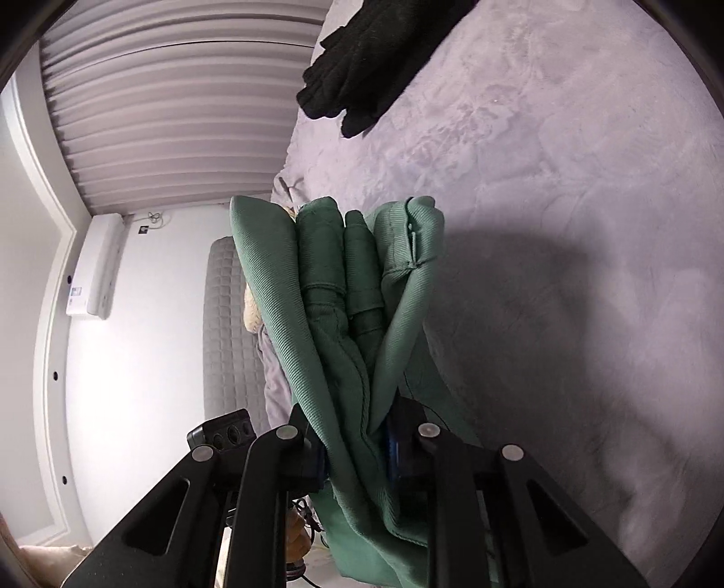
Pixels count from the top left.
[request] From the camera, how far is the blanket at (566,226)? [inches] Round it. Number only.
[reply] 4
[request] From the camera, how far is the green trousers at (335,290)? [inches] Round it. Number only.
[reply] 4
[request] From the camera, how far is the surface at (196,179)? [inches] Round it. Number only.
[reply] 66
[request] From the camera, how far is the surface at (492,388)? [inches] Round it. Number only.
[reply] 6
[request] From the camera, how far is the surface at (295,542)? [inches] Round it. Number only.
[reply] 8
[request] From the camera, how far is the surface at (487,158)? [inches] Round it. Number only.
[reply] 6
